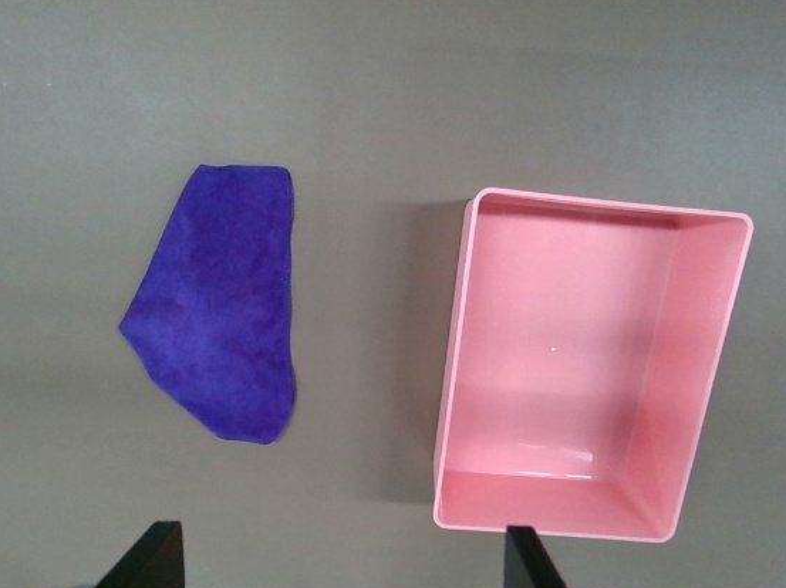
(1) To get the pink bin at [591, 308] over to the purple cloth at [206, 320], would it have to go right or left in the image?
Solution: left
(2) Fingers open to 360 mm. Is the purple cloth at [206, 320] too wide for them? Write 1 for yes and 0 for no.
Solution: 0
